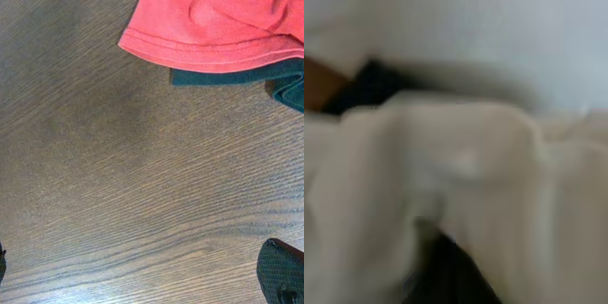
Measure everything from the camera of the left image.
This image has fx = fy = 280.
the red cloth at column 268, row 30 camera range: 19.1 centimeters
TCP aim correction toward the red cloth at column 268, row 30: right by 9.6 centimeters; up by 6.9 centimeters
